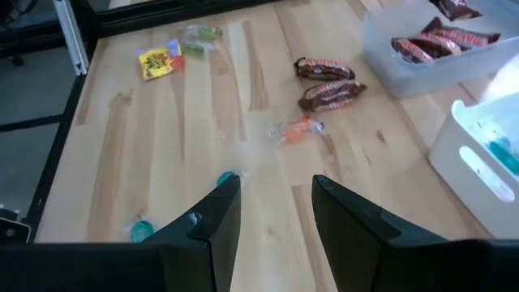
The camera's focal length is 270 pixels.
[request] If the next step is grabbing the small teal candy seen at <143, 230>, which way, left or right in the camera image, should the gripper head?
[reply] left
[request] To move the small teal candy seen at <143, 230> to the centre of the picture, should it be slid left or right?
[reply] right
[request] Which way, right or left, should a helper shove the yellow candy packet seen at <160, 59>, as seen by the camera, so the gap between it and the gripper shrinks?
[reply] right
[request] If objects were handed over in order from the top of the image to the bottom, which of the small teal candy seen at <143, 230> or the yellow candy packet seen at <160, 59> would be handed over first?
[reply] the yellow candy packet
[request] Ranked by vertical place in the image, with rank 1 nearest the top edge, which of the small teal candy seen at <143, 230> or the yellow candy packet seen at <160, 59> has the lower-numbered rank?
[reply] the yellow candy packet
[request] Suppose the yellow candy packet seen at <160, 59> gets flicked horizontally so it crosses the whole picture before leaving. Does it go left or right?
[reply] right
